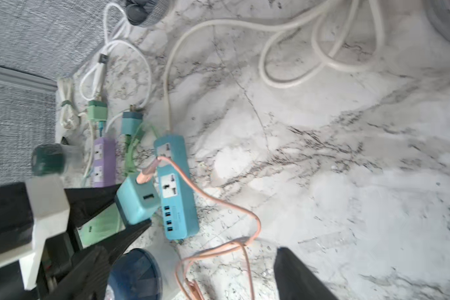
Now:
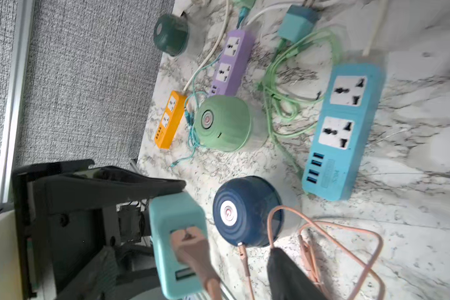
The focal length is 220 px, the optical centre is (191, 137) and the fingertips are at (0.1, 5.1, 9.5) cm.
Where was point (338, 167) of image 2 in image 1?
[178, 209]
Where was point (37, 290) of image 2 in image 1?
out of view
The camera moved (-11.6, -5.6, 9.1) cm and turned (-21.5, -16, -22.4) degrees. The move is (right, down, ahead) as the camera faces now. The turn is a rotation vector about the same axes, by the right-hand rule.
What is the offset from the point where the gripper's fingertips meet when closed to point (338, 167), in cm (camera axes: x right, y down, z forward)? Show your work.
Match in image 1: (178, 209)
Lens distortion: small
Without the rotation = (178, 209) rotated by (21.5, 16, 22.4) degrees = (229, 128)
Parallax in x = 229 − 338 = -109 px
Pixels from centre = 229 − 191 = 38 px
Depth = (focal length × move right − pixels from centre × move ahead) / parallax = (220 × (-11.6) − 38 × 9.1) / (-109) = (-2552 − 345.8) / (-109) = -2897.8 / (-109) = 26.6 cm
Right of the camera ≈ 17.8 cm
Down from the camera ≈ 3.4 cm
Offset = (right, down, depth) − fingertips = (17.8, 3.4, 26.6) − (0.1, 5.1, 9.5) = (17.7, -1.7, 17.1) cm
Between the fingers? no
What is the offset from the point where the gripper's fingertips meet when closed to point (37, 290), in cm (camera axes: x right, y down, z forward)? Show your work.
Match in image 1: out of view, so can't triangulate
Estimated depth ≈ 12.9 cm
Right of the camera ≈ -9.0 cm
Down from the camera ≈ 8.4 cm
Offset = (right, down, depth) − fingertips = (-9.0, 8.4, 12.9) − (0.1, 5.1, 9.5) = (-9.1, 3.3, 3.4) cm
Between the fingers? no
